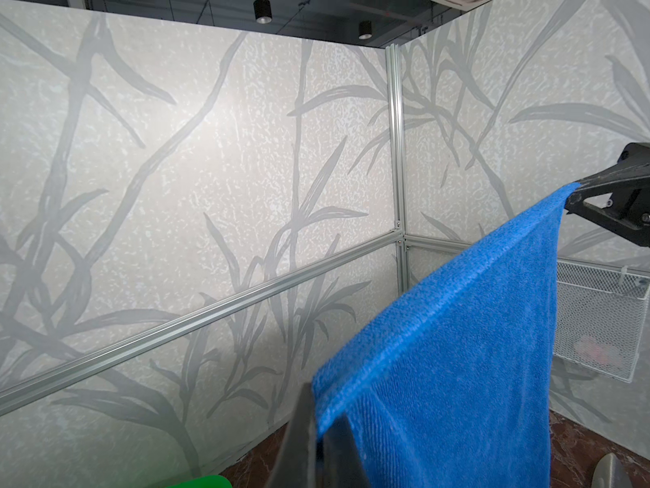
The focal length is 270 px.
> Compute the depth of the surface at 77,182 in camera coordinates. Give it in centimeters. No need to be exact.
About 48 centimeters from the camera.
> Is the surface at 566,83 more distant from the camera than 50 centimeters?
yes
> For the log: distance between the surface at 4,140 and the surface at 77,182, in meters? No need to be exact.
Roughly 0.10 meters.
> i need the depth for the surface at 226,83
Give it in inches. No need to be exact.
Its depth is about 24 inches.
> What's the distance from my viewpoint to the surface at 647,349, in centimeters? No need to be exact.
It's roughly 60 centimeters from the lens.
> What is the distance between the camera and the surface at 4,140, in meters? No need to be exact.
About 0.42 meters from the camera.
